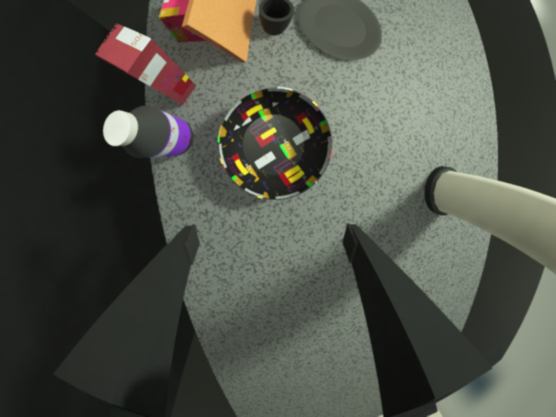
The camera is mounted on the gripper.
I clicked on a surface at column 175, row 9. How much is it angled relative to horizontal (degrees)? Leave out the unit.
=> 0
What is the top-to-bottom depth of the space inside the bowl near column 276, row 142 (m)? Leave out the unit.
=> 0.051
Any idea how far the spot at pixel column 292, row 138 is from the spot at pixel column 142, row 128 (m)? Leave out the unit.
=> 0.198
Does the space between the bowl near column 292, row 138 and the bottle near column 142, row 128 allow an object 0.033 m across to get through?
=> yes
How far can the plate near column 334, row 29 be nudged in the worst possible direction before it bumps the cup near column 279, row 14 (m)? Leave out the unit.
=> 0.018
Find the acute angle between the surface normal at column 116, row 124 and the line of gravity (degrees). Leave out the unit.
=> 0
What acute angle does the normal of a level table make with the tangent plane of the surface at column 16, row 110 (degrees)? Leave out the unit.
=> 0
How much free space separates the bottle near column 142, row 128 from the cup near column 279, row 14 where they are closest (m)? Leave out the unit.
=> 0.173
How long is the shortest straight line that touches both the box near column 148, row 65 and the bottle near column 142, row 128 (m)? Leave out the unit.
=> 0.021
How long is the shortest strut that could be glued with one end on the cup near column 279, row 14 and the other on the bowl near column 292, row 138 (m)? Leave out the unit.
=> 0.098
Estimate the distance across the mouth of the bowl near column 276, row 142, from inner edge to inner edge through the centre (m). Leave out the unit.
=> 0.134
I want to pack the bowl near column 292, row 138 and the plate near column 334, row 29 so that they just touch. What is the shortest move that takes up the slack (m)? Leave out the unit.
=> 0.100
